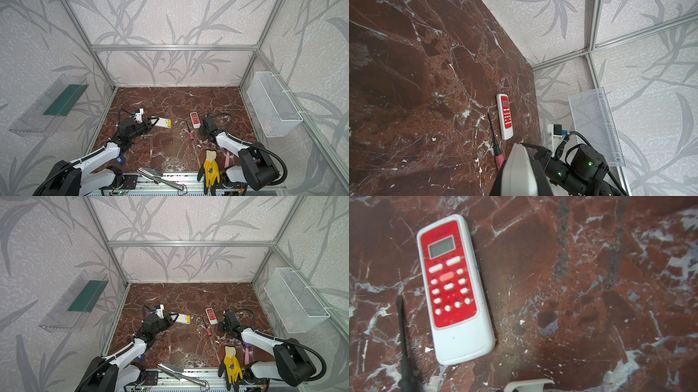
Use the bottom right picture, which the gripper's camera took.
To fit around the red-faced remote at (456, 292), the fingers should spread five centimetres.
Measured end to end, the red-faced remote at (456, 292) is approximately thirteen centimetres.
